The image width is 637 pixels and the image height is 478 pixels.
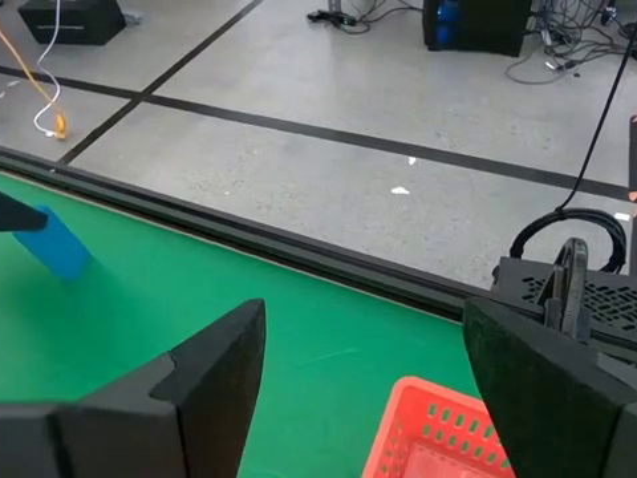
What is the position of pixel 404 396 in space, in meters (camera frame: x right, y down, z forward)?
(0.042, 0.077, 0.210)

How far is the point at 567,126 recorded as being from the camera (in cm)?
173.9

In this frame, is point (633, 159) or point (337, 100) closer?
point (633, 159)

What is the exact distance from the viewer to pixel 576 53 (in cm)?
205.8

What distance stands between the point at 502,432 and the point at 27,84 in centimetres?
300.7

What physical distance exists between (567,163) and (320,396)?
1.67m

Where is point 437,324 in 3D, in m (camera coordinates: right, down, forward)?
(0.082, 0.059, 0.295)

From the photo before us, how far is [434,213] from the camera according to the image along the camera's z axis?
1518 mm

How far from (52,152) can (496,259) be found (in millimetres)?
1951

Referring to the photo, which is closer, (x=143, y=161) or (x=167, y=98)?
(x=143, y=161)

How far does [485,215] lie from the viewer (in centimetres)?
148.6

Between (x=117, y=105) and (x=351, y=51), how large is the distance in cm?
124.4

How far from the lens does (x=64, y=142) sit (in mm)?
2008

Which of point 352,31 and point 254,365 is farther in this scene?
point 352,31

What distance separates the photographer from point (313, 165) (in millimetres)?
1738

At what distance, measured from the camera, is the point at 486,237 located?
142.7 cm

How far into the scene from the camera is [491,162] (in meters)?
1.65

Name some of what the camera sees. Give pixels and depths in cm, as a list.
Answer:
- blue block (53,244): 34.2 cm
- red tray (446,432): 22.2 cm
